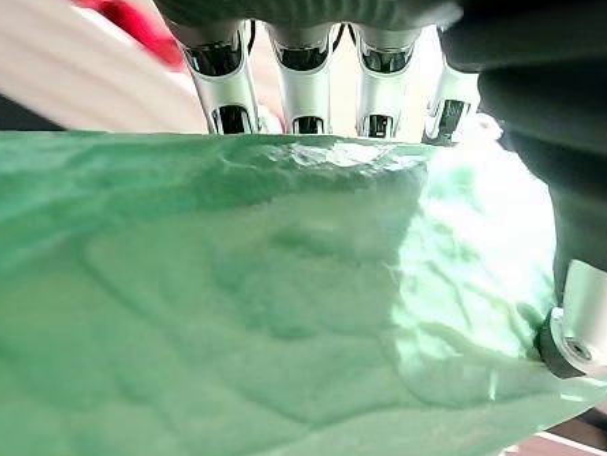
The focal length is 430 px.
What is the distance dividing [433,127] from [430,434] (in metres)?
0.096

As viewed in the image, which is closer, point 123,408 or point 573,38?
point 573,38

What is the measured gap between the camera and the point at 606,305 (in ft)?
0.255

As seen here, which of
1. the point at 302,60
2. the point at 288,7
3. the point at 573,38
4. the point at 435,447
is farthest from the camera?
the point at 302,60

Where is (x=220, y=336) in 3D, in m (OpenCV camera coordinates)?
(-0.018, 0.024, 0.094)

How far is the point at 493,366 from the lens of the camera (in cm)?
10.6

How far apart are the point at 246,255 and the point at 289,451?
4.5 cm

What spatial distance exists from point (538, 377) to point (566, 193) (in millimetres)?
66

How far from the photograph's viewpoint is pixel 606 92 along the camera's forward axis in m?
0.051

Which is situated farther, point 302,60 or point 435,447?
point 302,60

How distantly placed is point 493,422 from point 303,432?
0.051 m

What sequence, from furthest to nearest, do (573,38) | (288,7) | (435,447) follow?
(435,447) > (288,7) > (573,38)

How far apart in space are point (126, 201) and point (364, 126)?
3.31 inches

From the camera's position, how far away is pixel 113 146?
0.389 feet

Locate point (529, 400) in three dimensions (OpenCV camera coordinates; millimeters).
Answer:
(60, 46, 107)

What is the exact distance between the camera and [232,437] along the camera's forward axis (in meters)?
0.088

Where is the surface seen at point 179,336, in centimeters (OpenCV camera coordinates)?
(-2.6, 2.3, 9.2)

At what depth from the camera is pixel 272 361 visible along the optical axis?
0.095 meters

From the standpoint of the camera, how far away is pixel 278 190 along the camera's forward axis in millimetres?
112

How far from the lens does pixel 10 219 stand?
9.9cm

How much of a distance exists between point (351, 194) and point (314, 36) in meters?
0.041

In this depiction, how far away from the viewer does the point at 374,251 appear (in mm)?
110

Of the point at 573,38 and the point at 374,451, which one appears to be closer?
the point at 573,38
